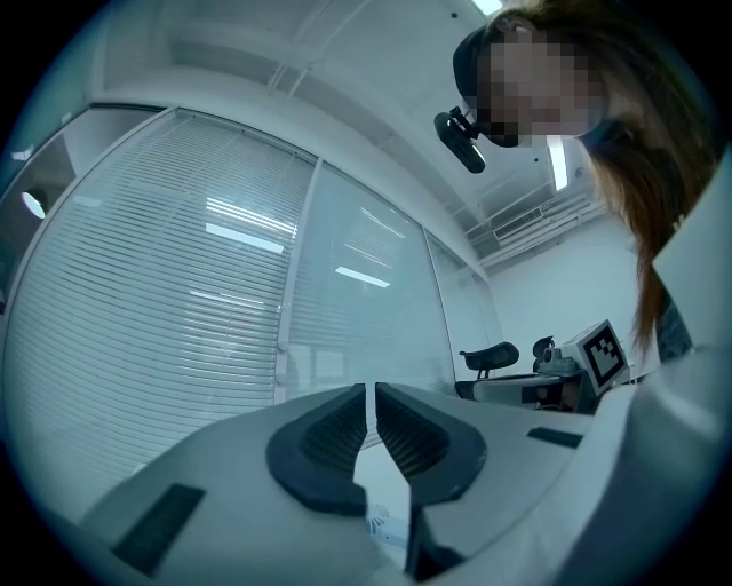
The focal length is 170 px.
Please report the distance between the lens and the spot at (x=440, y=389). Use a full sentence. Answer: Measured from the camera, the spot at (x=440, y=389) is 35.8 inches away.
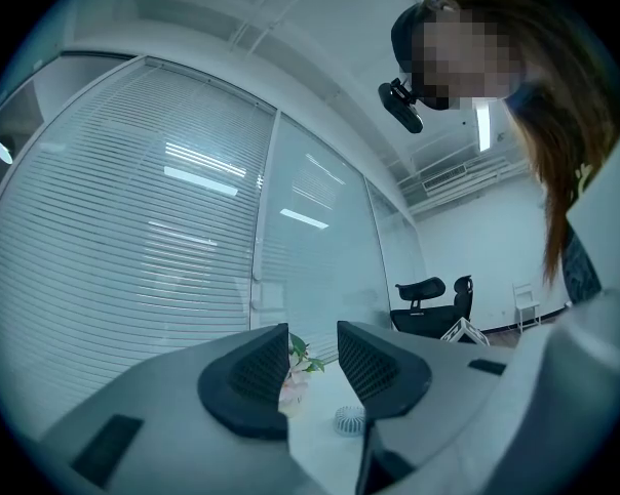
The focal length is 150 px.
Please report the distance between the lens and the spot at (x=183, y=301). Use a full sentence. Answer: Measured from the camera, the spot at (x=183, y=301) is 14.0 inches away.
